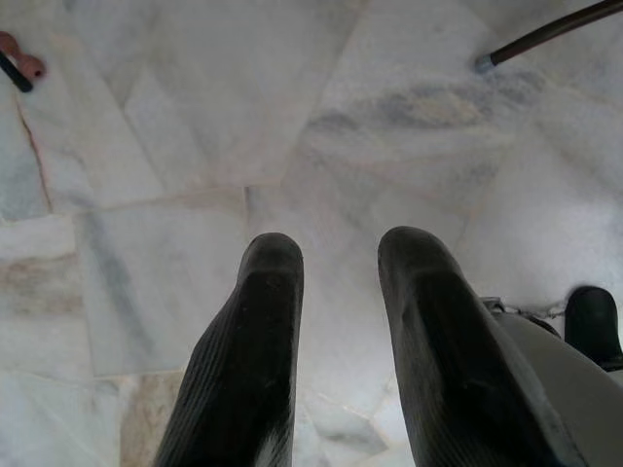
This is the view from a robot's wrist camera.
Question: how much behind the spot at (598, 229) is the floor at (194, 127)
Answer: 0.099 metres

Question: Based on this photo, what's the distance between the floor at (194, 127) and the spot at (78, 313)?
Answer: 0.408 metres

Question: Would the spot at (345, 209) be more than 0.32 metres from the camera in this shot? True or false?
Answer: true

Question: Is the spot at (456, 22) farther from the camera than the spot at (78, 313), or is it the other way around?
Answer: the spot at (78, 313)

Question: What depth does the camera see the spot at (229, 239) at?
Answer: 0.688 metres

Question: What's the z-distance of the spot at (568, 310) from the camera?
Answer: 0.603 metres

Question: Length of the straight line joining the spot at (456, 22) and the spot at (345, 209)?
Answer: 0.347 metres

